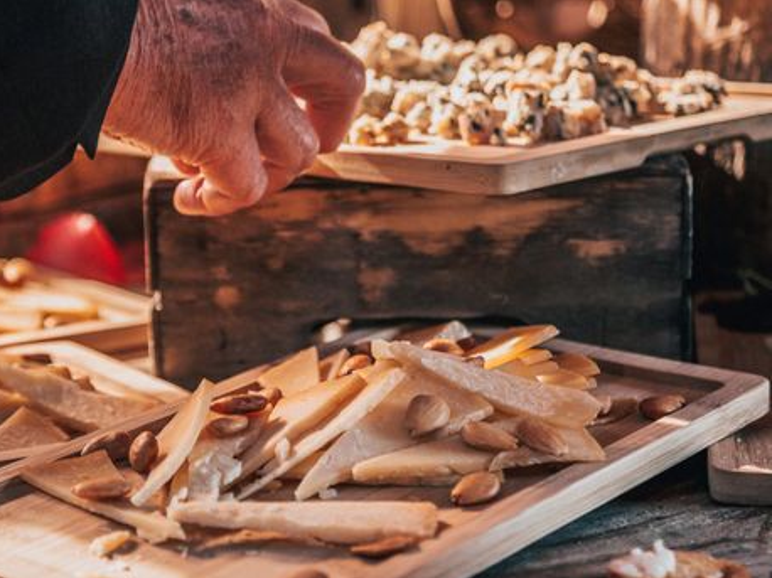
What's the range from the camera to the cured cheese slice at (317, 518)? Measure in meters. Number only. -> 0.822
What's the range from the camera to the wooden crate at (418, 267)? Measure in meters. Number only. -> 1.071
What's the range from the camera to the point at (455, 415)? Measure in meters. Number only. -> 0.876
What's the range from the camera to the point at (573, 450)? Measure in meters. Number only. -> 0.866
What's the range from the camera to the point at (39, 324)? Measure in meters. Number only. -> 1.183
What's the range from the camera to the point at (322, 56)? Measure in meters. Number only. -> 0.971
